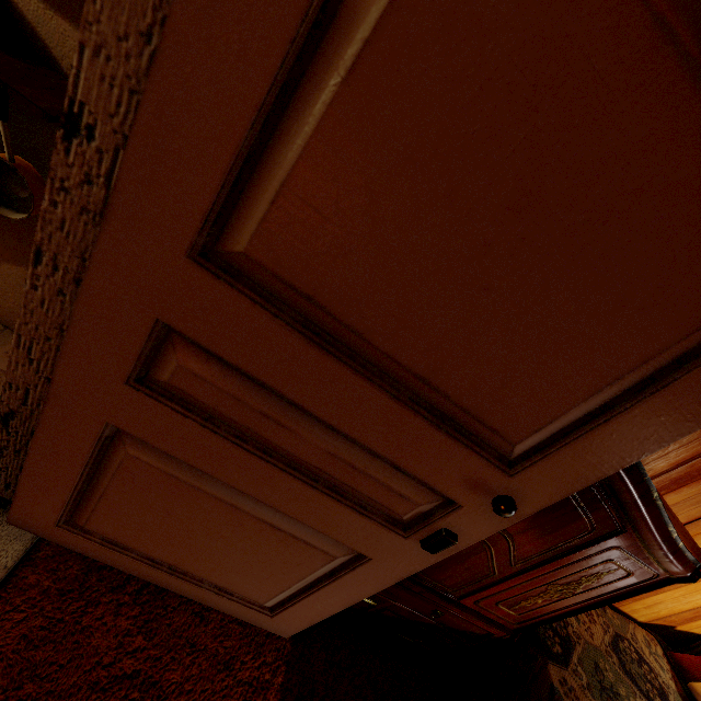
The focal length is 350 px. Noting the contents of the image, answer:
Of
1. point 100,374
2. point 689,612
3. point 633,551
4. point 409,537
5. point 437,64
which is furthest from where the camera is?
point 689,612

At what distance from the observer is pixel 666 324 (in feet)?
1.92

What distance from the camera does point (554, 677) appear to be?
1.55 meters

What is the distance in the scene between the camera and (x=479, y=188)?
507mm

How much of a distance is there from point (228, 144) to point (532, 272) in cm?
50

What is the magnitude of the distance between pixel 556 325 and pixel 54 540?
64.8 inches

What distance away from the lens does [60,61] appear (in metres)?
1.06

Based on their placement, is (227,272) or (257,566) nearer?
(227,272)

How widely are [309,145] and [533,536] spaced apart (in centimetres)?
134

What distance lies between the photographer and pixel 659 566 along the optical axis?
123 centimetres

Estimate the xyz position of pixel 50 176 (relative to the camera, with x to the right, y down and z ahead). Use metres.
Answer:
(-0.50, -0.29, 0.59)

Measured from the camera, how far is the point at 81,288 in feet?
2.17

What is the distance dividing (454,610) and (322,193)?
176 centimetres

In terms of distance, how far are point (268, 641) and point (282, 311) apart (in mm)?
1487

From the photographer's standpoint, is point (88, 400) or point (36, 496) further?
point (36, 496)

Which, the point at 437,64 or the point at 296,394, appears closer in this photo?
the point at 437,64

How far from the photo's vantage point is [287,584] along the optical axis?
1.20 meters

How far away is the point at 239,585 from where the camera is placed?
1238 mm

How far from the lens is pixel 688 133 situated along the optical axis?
45cm

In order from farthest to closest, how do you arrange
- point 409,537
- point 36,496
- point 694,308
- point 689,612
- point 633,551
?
point 689,612
point 633,551
point 36,496
point 409,537
point 694,308

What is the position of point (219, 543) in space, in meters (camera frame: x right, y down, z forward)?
(-0.41, 0.61, 1.10)

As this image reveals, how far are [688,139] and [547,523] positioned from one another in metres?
1.11

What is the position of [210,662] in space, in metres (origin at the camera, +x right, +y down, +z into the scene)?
(-0.51, 1.13, 1.28)
